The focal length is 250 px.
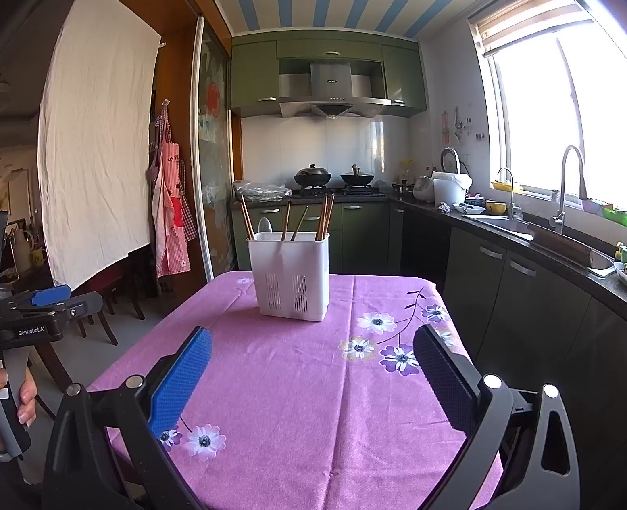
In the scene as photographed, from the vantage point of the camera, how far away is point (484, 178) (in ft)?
4.575

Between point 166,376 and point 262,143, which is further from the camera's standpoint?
point 262,143

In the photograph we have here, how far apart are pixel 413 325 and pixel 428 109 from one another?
2.209 metres

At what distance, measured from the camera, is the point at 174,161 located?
120.8 cm

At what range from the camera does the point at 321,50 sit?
1.641 meters

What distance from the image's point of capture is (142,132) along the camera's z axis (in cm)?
106.2

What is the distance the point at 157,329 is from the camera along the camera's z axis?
1.409 feet

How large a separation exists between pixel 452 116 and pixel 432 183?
787 mm

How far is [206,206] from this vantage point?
1.436 m

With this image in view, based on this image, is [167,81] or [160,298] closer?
[167,81]

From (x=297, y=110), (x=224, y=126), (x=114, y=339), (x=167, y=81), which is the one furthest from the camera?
(x=297, y=110)

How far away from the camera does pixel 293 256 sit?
426 mm

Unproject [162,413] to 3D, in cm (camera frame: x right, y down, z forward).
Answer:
(-5.2, 5.4, 6.1)

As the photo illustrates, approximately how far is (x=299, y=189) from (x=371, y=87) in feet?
4.351

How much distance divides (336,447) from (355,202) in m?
1.853

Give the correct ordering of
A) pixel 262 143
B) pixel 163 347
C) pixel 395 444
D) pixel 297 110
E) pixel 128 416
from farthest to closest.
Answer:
pixel 262 143 > pixel 297 110 > pixel 163 347 > pixel 395 444 > pixel 128 416

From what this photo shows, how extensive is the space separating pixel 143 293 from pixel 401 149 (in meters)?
3.050

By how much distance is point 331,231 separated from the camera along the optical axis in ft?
6.550

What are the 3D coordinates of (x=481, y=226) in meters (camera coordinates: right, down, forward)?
(0.711, -0.125, 0.874)

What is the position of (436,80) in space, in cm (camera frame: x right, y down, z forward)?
(111.8, -159.0, 163.5)

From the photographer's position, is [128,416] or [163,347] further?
[163,347]

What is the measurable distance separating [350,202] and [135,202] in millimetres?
1526

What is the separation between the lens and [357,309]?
498mm
